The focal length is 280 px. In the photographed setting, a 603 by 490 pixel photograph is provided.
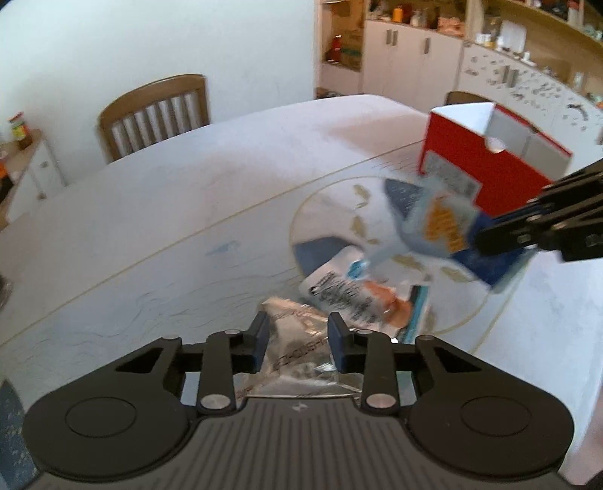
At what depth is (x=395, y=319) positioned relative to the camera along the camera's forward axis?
0.762 ft

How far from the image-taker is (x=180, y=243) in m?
0.310

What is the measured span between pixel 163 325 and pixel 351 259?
0.629 ft

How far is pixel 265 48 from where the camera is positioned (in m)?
1.021

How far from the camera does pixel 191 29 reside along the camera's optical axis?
78.3 centimetres

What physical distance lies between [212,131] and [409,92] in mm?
2182

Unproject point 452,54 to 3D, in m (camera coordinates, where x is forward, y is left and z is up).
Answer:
(1.485, -1.144, 1.481)

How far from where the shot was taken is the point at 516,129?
41.9 cm

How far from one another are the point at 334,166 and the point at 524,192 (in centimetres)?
28.0

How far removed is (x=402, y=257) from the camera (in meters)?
0.296

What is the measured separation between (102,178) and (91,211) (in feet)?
0.340

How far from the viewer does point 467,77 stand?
1504mm

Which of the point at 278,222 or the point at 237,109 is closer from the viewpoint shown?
the point at 278,222

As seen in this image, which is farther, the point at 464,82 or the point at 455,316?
the point at 464,82

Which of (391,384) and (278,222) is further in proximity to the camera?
(278,222)

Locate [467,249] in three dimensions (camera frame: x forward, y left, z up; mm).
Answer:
(173, -118, 2)

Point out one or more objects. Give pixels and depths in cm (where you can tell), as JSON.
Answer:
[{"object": "white printed packet", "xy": [351, 294], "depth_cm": 24.6}, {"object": "open red box", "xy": [471, 170], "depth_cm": 32.6}, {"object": "crumpled silver foil packet", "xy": [298, 351]}]

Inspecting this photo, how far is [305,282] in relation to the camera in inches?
10.40
